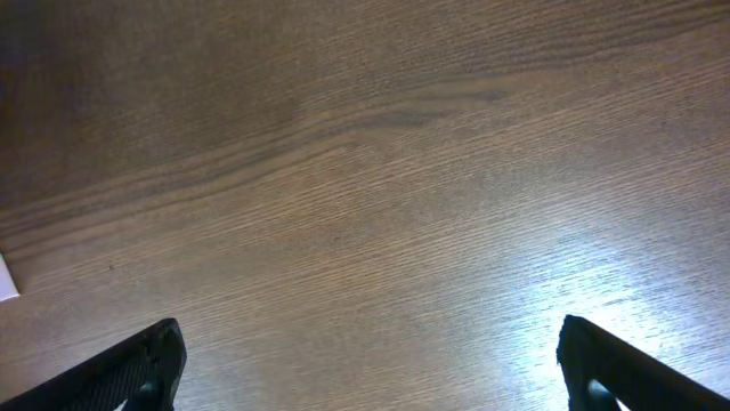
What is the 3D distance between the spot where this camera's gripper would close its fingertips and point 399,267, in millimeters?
155

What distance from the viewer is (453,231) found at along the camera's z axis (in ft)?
0.797

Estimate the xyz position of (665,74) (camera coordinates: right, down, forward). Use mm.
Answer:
(188, -80, 226)

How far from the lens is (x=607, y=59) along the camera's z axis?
22.7cm

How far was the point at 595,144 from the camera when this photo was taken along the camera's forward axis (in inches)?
9.16

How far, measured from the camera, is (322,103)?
23.9 cm

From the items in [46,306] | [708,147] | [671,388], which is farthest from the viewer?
[46,306]

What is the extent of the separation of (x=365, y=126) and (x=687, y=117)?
0.200 meters

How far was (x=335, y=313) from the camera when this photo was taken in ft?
0.830

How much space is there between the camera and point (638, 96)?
0.749 ft

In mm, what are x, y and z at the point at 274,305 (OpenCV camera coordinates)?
(-60, 70, 255)

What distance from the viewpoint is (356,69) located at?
236mm

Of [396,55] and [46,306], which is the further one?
[46,306]

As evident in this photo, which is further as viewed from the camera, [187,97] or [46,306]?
[46,306]

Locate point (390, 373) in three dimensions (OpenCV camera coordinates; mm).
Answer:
(20, 117, 255)

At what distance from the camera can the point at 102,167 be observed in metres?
0.251

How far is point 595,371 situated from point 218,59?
0.252 m

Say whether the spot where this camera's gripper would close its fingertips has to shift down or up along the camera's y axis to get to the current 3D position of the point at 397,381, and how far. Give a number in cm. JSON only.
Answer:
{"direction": "down", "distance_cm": 8.8}

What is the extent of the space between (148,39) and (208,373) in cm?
23.2

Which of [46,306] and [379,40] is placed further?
[46,306]

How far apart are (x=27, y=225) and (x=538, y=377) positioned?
371mm

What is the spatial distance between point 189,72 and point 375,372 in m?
0.238

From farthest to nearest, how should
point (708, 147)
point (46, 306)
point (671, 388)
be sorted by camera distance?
point (46, 306)
point (708, 147)
point (671, 388)

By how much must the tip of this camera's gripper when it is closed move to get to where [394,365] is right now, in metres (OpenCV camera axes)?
(0.023, 0.077, 0.160)

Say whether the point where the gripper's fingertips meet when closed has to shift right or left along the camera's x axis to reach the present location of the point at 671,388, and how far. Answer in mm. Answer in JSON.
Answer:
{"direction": "right", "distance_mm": 51}

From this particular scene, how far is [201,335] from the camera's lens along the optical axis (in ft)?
0.852

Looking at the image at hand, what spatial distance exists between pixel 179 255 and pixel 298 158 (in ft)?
0.351
